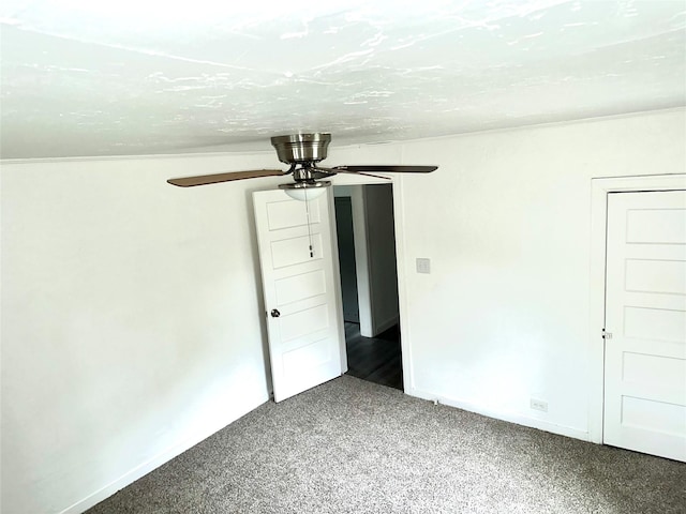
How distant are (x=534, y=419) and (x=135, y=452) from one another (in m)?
2.93

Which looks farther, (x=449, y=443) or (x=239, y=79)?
(x=449, y=443)

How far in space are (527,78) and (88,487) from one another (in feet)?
11.1

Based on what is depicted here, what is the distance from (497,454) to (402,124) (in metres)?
2.40

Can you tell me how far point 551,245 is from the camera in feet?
10.4

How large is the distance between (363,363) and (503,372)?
5.56ft

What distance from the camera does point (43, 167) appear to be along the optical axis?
262 cm

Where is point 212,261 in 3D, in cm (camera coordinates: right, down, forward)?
(-103, 4, 362)

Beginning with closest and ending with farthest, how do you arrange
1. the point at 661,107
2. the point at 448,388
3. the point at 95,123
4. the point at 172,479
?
the point at 95,123
the point at 661,107
the point at 172,479
the point at 448,388

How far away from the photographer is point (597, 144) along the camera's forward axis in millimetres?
2889

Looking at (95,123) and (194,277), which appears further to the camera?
(194,277)

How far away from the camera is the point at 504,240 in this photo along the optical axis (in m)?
3.37

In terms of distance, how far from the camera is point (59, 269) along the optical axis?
2.73 meters

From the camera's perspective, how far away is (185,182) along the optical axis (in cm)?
192

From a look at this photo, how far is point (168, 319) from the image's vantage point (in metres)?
3.34

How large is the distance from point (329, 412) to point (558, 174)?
8.49ft

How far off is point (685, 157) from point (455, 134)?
1.36m

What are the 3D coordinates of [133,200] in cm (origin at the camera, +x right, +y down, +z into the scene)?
(-140, -38, 308)

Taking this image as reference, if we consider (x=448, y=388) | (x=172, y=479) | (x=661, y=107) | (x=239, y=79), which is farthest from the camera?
(x=448, y=388)

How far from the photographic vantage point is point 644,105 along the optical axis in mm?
2250

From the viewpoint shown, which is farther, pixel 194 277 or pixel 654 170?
pixel 194 277

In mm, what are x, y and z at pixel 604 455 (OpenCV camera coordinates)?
(1777, 1354, 3131)

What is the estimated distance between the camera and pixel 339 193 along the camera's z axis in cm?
600
